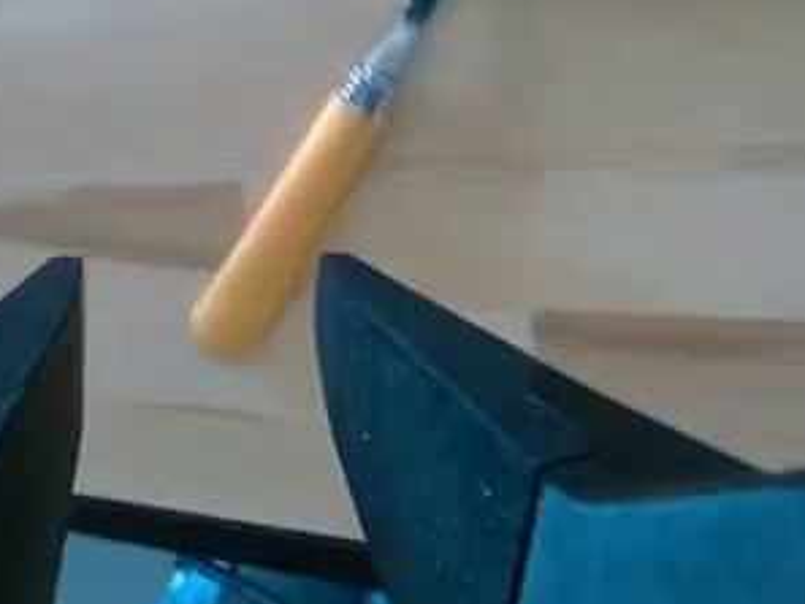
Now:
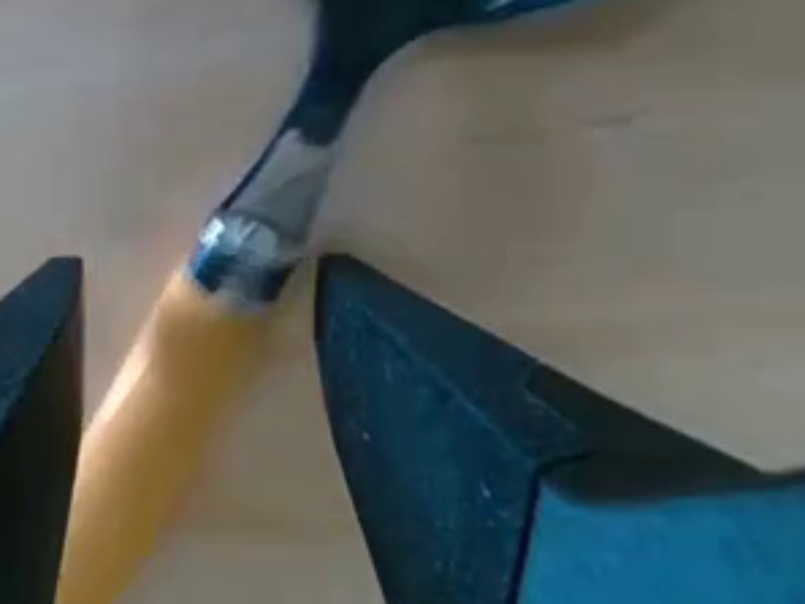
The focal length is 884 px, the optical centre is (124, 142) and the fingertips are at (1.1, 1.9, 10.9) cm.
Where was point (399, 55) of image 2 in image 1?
out of view
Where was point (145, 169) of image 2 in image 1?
[317, 41]
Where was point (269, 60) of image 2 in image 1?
out of view
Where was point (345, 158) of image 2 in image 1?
[427, 39]
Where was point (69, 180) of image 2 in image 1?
[272, 46]
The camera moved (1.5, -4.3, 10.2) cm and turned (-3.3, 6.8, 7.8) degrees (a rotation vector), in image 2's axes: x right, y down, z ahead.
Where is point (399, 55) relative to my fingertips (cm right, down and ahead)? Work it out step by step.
In image 1: out of view, so can't triangulate
Estimated depth ~ 9.2 cm
Right of the camera = (x - centre x) * depth / focal length = (399 - 124) * 9.2 / 884 = 2.9 cm
Down from the camera = (y - centre y) * depth / focal length = (55 - 142) * 9.2 / 884 = -0.9 cm
Offset = (right, down, depth) - fingertips = (2.9, -0.9, 9.2) - (1.1, 1.9, 10.9) = (1.8, -2.8, -1.7) cm
Between the fingers? no
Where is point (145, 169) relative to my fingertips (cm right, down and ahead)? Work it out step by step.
In image 1: (317, 41)
Lens distortion: small
Corrected for the turn = (317, 41) rotated by (3.3, -6.8, -7.8) degrees = (192, -27)
Shift in y = -27 - 169 = -196 px
Pixels from centre = -27 - 142 = -169 px
Depth = (focal length * move down - pixels from centre * move ahead) / shift = (884 * (-4.3) - (-169) * 10.2) / (-196) = (-3801.2 - (-1723.8)) / (-196) = -2077.4 / (-196) = 10.6 cm
Right of the camera = (x - centre x) * depth / focal length = (145 - 124) * 10.6 / 884 = 0.3 cm
Down from the camera = (y - centre y) * depth / focal length = (169 - 142) * 10.6 / 884 = 0.3 cm
Offset = (right, down, depth) - fingertips = (0.3, 0.3, 10.6) - (1.1, 1.9, 10.9) = (-0.8, -1.6, -0.3) cm
Between the fingers? maybe
